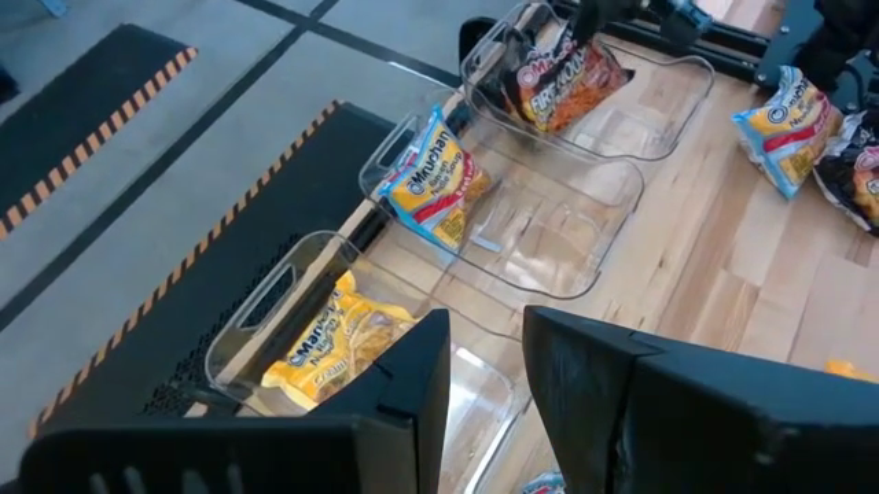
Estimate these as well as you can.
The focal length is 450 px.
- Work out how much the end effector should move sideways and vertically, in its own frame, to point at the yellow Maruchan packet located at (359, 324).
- 9.5 cm to the left / 16.4 cm down
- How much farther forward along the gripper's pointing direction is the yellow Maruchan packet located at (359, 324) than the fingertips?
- Approx. 29.5 cm
